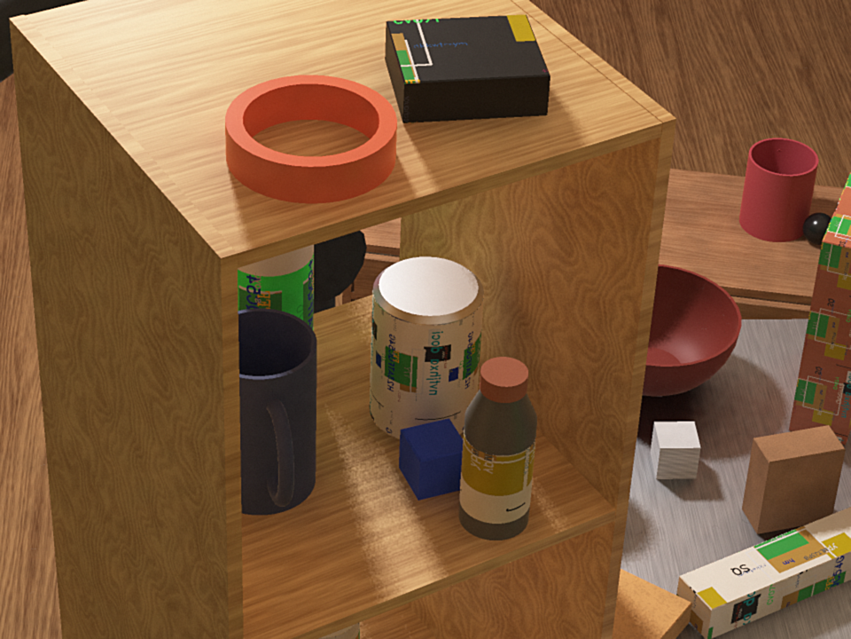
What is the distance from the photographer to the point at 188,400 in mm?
1278

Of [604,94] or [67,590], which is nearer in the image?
[604,94]

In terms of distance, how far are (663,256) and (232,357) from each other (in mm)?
1761

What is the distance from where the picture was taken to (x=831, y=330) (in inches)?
76.99

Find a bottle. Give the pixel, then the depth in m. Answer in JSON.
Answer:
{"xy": [498, 453], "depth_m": 1.401}

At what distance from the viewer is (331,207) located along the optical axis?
3.973 feet

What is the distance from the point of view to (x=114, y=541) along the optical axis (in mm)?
1487

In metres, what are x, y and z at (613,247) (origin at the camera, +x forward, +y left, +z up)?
(1.380, -0.117, 0.045)

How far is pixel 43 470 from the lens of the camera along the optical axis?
3160mm

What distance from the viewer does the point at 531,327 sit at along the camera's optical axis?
1.503m

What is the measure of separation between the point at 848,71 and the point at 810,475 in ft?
7.737

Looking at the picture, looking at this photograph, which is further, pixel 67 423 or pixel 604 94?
pixel 67 423

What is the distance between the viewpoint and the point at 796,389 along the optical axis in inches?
78.93

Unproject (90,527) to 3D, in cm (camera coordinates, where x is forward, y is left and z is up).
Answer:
(152.6, 22.9, -14.2)

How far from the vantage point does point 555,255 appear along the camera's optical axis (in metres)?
1.446

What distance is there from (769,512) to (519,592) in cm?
35.4

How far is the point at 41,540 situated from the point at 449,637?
1389 millimetres
